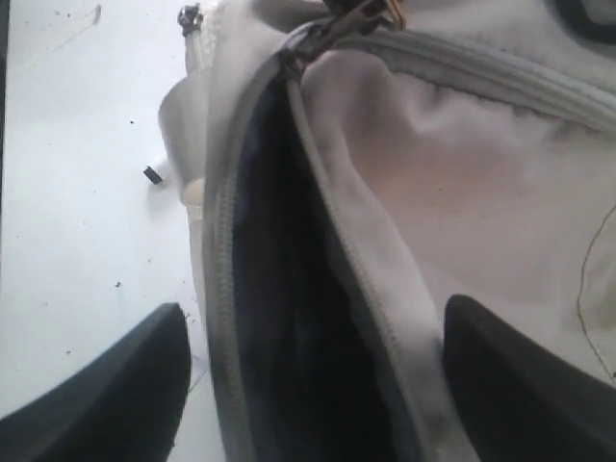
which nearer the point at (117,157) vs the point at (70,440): point at (70,440)
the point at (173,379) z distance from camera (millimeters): 108
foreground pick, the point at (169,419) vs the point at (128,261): point at (169,419)
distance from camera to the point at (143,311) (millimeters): 296
